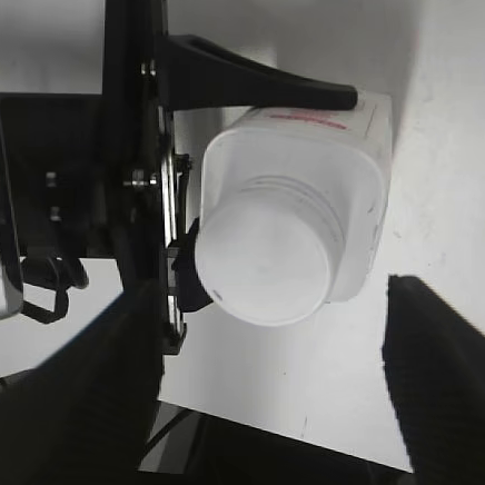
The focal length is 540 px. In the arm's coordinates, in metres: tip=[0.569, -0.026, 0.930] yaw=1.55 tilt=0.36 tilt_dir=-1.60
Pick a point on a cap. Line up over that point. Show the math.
Cap: at (264, 261)
Where the gripper would land: (312, 253)
Error right in the image: about -0.013 m
Error up in the image: about -0.004 m
Image right, in the arm's axes = (cos(yaw), sin(yaw)) = (cos(1.55), sin(1.55)) = (0.021, 1.000)
Image up, in the arm's axes = (-sin(yaw), cos(yaw)) = (-1.000, 0.021)
Move = error right * image right + error up * image up = -0.013 * (0.021, 1.000) + (-0.004) * (-1.000, 0.021) = (0.004, -0.013) m
Target = tip + move = (0.569, -0.026) + (0.004, -0.013) = (0.573, -0.039) m
Length of the move = sqrt(0.004^2 + (-0.013)^2) = 0.014 m
Lined up already (within 0.02 m)? 0.014 < 0.02, so yes
